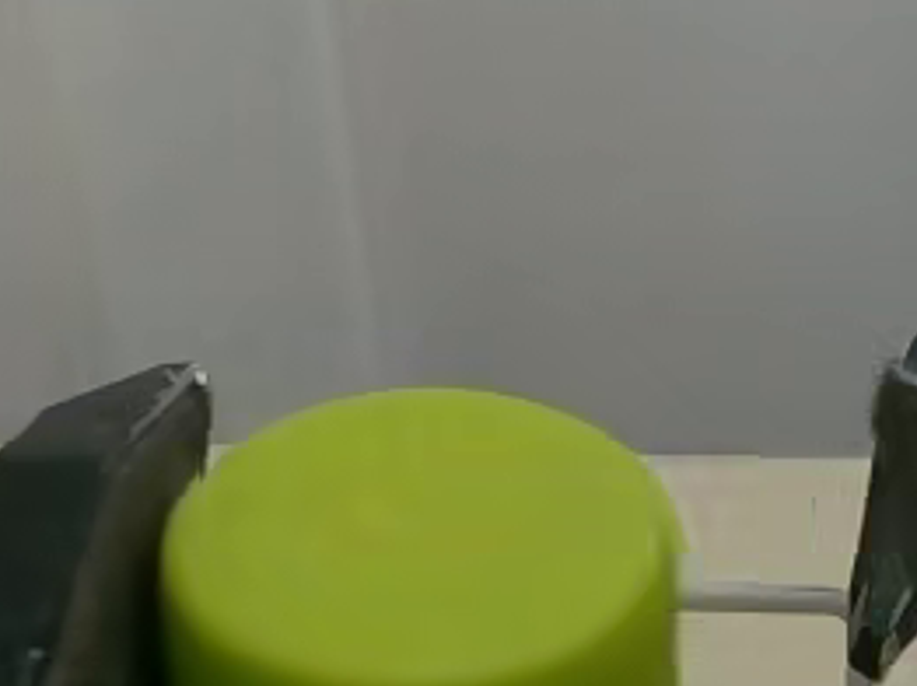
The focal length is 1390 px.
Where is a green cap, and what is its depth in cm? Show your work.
Position in the image: (418, 586)
Edges: (174, 670), (674, 662)
Size in the image = √((674 - 174)² + (670 - 662)²) = 500 px
Actual size ≈ 2.9 cm
Distance from the camera = focal length · actual size / size in the image = 1390 · 2.9 / 500 = 8.1 cm
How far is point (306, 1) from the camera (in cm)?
85.9
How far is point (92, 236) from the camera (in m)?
0.857
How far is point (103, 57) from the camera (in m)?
0.836
